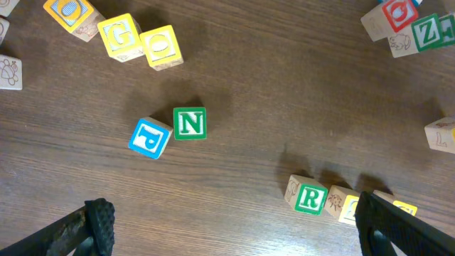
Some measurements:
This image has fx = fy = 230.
Prompt: To get my fingers lined up with the green cube at (190, 116), which way and how far do I move sideways?
Response: left: 1.4 inches

Prompt: Shift the hand to face the yellow cube at (161, 49): how much over and up or down?
Response: left: 2.3 inches; up: 1.8 inches

Prompt: What's the approach distance from the fingertips to the yellow cube at (161, 49)?
Response: 5.8 inches

